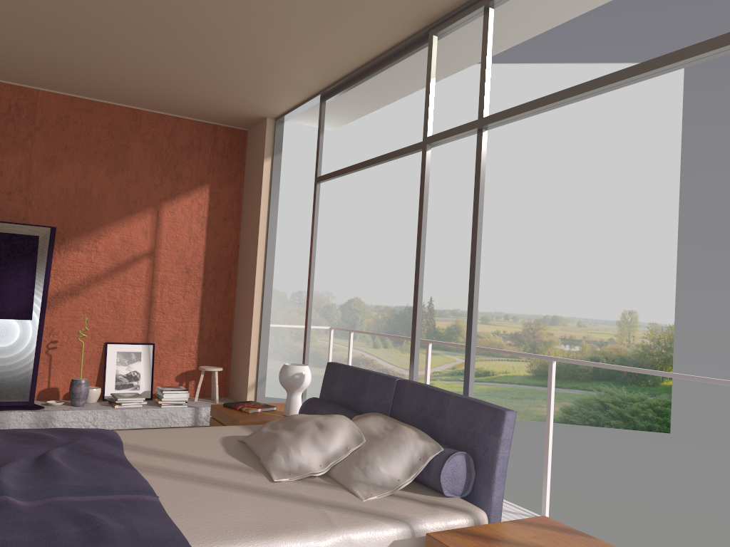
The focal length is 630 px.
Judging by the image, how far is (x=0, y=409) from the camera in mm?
5242

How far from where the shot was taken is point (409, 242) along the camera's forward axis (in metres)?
23.1

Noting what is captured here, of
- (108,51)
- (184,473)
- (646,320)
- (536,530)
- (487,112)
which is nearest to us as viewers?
(536,530)

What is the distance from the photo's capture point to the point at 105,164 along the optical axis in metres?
6.14

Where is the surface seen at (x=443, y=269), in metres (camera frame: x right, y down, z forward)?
(2.84, -0.14, 22.82)

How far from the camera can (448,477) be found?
2587 millimetres

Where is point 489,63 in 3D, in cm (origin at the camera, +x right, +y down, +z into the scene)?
(71, -120, 362)

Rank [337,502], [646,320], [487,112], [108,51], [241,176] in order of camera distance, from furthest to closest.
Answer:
[646,320], [241,176], [108,51], [487,112], [337,502]

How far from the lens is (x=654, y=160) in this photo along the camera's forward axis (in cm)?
2180

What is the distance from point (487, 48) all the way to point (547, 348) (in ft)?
64.5

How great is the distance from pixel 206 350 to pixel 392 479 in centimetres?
437

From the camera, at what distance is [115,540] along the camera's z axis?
1858mm

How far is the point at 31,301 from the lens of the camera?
5428 mm

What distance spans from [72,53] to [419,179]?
1880cm

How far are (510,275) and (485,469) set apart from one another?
20.3m

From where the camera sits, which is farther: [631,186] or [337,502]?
[631,186]

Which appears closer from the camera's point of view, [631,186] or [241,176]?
[241,176]

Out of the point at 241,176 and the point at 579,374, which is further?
the point at 579,374

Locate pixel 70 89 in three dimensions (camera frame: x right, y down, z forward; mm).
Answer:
(-2722, -1706, 5852)

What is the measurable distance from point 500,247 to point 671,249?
572 centimetres

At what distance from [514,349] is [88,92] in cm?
1862

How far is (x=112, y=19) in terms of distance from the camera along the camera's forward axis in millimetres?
4282

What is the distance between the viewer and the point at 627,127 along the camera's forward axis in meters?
22.0
